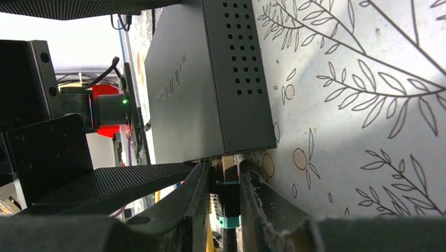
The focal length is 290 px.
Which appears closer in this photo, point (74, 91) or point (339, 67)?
point (339, 67)

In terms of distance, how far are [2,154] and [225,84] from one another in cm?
12.0

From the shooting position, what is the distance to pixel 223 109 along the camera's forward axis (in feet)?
0.391

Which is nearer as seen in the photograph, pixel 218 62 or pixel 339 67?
pixel 339 67

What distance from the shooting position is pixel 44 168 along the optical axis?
0.155 m

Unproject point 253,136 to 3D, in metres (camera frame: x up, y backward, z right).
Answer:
(-0.004, -0.121, 0.013)

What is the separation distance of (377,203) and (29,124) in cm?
17.9

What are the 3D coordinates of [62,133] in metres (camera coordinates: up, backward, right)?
(-0.005, -0.169, -0.095)

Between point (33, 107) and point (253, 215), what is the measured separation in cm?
15.4

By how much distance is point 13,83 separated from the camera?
156mm

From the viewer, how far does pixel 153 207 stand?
8.5 centimetres

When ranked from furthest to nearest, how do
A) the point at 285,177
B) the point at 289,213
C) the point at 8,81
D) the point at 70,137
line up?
the point at 70,137 > the point at 8,81 > the point at 285,177 > the point at 289,213

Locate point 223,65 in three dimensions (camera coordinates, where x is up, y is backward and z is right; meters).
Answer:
(0.026, -0.123, 0.000)

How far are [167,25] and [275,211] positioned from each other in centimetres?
14.1

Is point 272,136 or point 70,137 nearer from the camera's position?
point 272,136

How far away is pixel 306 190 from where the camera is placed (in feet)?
0.355

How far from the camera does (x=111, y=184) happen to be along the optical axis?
155mm

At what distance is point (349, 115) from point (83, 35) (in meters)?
0.833

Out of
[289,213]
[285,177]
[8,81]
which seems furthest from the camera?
[8,81]

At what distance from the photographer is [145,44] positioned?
1.317 feet

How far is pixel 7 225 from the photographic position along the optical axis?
3.3cm

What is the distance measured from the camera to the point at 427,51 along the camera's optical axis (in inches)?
2.53

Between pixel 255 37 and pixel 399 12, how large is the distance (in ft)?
0.227
